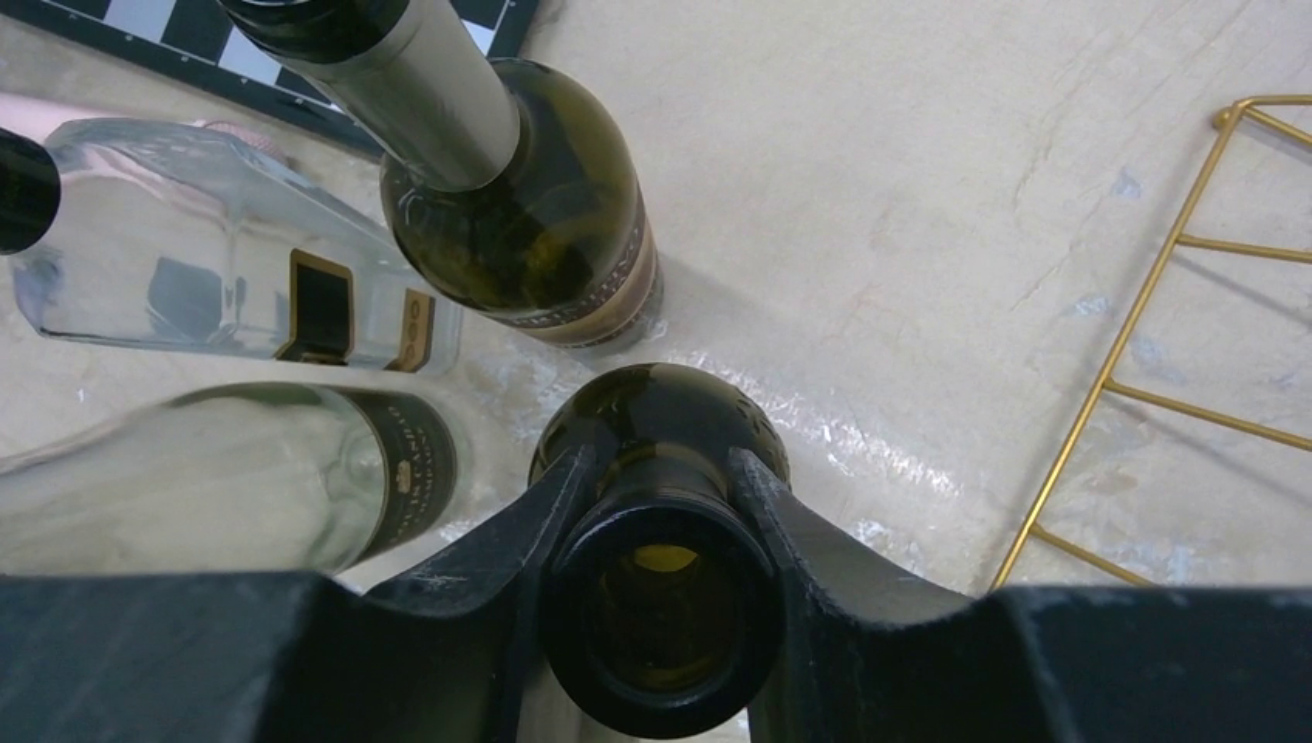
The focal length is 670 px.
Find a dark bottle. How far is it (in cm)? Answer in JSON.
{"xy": [662, 623], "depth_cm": 10.2}
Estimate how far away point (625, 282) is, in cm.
23.6
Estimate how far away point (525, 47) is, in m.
0.387
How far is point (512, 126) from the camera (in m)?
0.151
